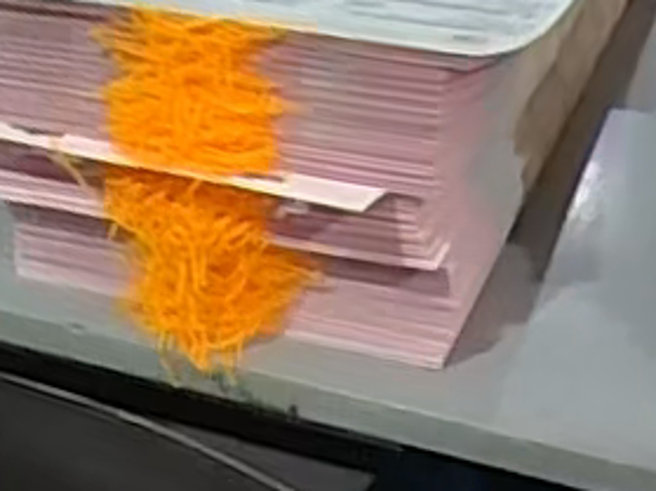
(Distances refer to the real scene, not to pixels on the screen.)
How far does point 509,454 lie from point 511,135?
19.0 centimetres

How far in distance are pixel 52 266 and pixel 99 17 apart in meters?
0.153

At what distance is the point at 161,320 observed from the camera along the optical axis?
2.221ft

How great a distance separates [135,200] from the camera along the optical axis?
64.4 cm

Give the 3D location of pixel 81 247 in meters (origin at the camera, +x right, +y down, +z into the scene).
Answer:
(-0.128, 0.001, 0.704)

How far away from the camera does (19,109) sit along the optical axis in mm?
664

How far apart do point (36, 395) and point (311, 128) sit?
0.194 meters

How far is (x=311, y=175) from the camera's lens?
60.2 centimetres

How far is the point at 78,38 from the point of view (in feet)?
2.099

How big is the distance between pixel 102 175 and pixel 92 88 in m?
0.041

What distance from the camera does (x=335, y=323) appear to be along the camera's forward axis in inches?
26.09

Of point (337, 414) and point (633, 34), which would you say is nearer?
point (337, 414)

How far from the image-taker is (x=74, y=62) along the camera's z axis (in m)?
0.645

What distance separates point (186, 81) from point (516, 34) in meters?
0.205

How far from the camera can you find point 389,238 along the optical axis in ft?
2.006

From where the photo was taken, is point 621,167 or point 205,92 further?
point 621,167

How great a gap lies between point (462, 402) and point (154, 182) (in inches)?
6.92

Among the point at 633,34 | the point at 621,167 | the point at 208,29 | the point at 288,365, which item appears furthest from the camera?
the point at 633,34

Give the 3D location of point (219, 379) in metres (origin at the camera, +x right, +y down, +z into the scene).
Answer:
(-0.054, 0.066, 0.672)

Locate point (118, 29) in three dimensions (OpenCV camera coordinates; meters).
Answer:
(-0.095, -0.098, 0.622)

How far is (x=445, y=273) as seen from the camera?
2.038 feet

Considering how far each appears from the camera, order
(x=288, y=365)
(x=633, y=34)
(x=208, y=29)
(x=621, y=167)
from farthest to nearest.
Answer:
(x=633, y=34) → (x=621, y=167) → (x=288, y=365) → (x=208, y=29)
